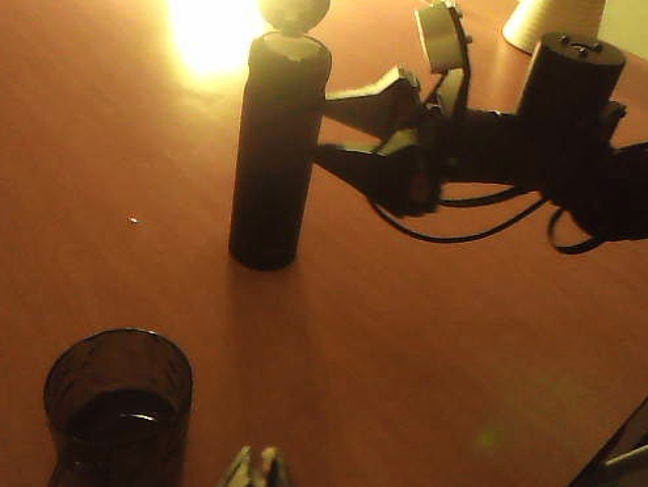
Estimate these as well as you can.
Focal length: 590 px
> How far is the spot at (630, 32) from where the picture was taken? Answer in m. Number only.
1.204
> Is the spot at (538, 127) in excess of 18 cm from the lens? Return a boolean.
True
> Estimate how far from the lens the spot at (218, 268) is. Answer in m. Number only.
0.545
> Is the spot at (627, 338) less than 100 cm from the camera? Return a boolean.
True
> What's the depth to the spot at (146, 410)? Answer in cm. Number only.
39.4
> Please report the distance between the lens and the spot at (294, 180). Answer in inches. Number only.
19.3
